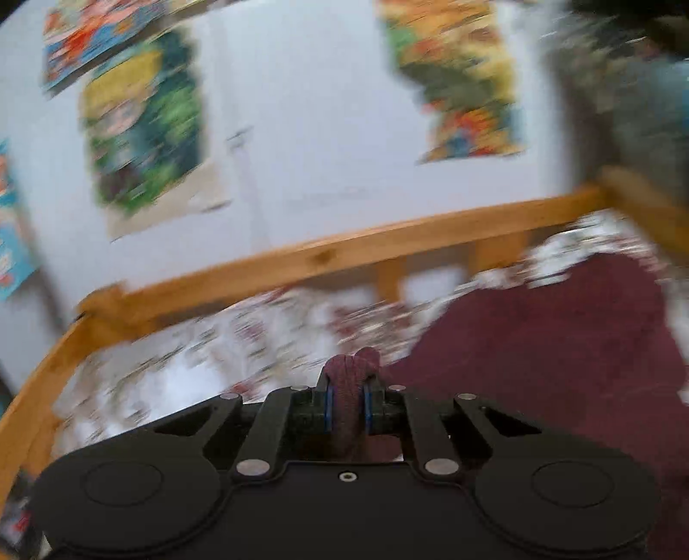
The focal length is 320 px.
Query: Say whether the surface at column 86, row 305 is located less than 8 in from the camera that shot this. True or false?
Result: false
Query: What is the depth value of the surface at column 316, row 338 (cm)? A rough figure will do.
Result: 50 cm
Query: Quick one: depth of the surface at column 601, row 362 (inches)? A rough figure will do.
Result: 14 in
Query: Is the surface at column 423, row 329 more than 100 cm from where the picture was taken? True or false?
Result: false
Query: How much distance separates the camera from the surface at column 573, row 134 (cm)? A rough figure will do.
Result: 53 cm
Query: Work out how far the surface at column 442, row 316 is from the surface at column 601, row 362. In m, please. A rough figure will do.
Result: 0.27 m
